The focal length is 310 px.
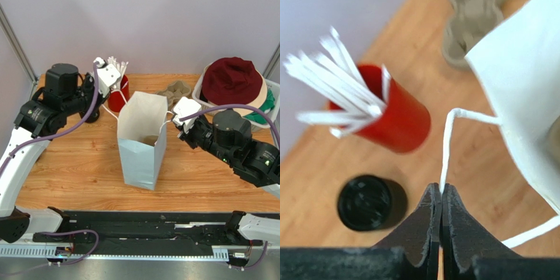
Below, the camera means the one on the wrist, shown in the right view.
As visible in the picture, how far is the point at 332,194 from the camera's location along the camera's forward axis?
24.28 inches

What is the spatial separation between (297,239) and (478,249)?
63.1cm

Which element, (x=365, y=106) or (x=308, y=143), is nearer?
(x=365, y=106)

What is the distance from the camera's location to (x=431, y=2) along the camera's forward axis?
2.096 ft

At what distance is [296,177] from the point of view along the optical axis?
66.5cm

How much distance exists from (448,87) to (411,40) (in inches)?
5.51

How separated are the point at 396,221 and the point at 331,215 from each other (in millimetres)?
164

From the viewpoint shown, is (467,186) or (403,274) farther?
(467,186)

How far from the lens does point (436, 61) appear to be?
1.962 feet

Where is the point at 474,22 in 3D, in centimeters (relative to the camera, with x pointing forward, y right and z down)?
(53.0, 9.3, -20.1)

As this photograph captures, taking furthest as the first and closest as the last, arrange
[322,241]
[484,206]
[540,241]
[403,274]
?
[322,241] → [484,206] → [540,241] → [403,274]

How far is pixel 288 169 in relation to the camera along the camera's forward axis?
2.228 feet

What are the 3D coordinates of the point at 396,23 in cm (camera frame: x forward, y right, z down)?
(66.3, -4.9, -24.4)

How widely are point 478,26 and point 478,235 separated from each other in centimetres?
51.1

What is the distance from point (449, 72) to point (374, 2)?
20.6cm

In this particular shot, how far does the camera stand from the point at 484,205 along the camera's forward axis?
0.491 meters

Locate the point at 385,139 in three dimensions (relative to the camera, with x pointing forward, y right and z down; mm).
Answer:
(488, -53, 0)

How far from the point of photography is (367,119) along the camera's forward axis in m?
0.491

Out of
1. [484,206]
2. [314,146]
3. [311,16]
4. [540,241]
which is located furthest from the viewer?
[314,146]

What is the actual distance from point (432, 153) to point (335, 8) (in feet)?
1.025

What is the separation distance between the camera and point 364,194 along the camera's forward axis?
1.605 ft

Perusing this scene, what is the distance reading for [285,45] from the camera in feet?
1.818

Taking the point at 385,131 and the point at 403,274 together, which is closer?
the point at 403,274
